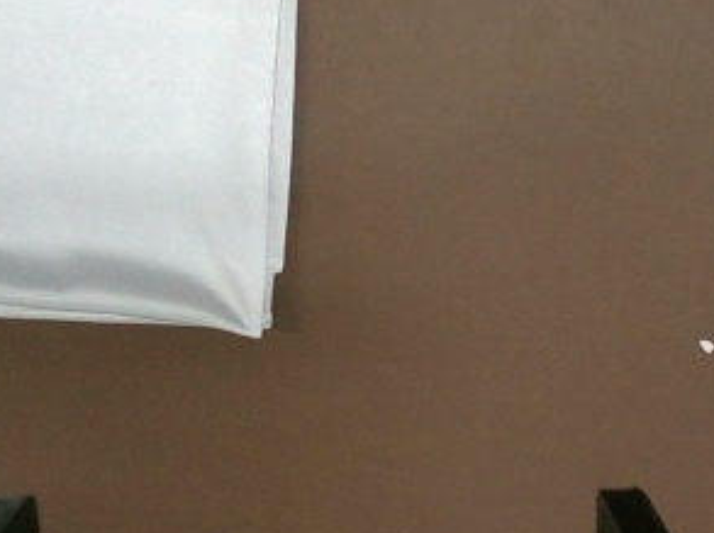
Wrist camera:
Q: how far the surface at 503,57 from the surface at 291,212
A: Approx. 0.168 meters
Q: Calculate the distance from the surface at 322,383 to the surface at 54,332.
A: Approx. 0.177 meters
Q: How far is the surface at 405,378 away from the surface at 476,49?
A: Approx. 0.218 meters
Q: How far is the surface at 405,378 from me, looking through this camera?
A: Approx. 0.628 meters
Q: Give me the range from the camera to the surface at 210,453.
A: Approx. 0.640 meters
